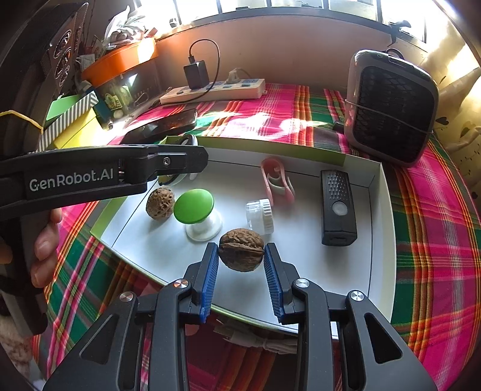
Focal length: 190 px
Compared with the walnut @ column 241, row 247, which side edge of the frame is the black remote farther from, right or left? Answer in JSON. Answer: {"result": "left"}
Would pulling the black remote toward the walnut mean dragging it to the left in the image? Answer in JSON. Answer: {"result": "yes"}
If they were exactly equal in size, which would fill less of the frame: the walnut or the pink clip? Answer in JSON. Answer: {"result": "the pink clip"}
